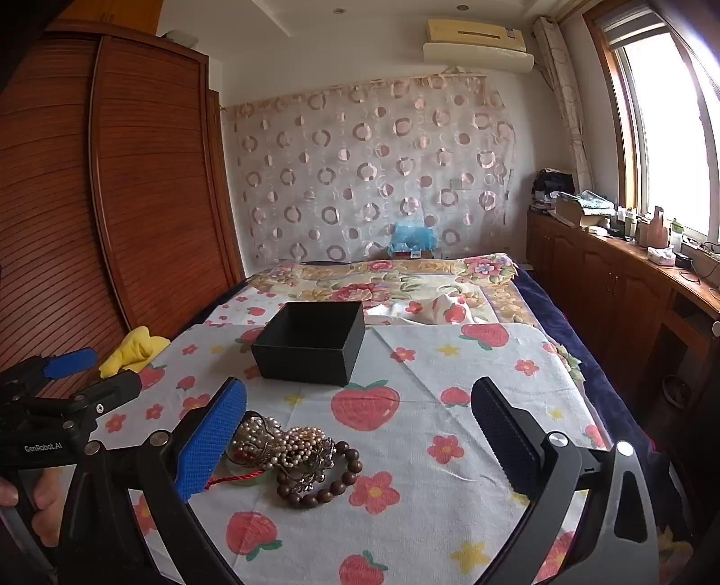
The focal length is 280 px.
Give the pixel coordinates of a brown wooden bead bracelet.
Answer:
(324,482)

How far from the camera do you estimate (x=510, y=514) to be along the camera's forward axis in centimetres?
15.5

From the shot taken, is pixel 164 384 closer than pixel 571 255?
Yes

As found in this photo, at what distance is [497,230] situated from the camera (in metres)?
1.984

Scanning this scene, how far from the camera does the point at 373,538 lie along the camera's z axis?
16.2 centimetres

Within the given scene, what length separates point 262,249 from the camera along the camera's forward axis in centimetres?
235.0

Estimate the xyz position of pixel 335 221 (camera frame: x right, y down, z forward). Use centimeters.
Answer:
(-19.1, -65.9, 216.8)

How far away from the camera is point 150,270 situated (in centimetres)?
85.4

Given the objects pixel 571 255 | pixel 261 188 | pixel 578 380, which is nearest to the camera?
pixel 578 380

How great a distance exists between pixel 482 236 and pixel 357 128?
4.285 ft

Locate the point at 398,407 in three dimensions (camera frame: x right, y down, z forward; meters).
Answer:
(0.045, 0.118, 0.297)

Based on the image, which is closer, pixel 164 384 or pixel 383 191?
pixel 164 384

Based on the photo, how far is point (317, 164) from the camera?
1981 millimetres

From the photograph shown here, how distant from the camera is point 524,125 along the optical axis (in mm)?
1576

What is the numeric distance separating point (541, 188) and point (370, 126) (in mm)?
1409

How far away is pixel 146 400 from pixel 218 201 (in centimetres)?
126.1

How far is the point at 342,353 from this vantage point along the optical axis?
0.318m

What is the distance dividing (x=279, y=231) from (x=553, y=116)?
259.0 cm
